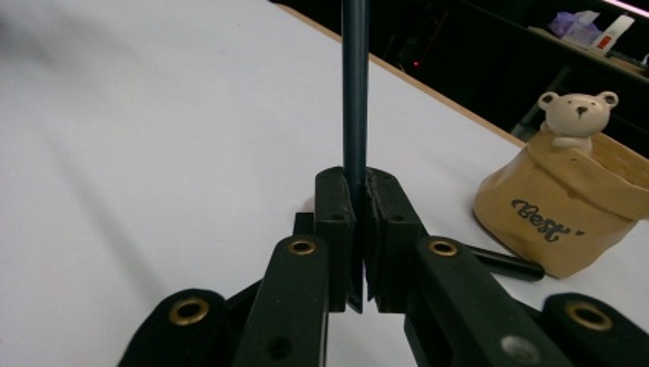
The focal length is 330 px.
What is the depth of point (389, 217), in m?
0.070
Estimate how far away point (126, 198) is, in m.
0.168
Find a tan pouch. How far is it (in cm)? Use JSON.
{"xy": [562, 202], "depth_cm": 19.1}
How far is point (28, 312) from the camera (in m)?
0.119
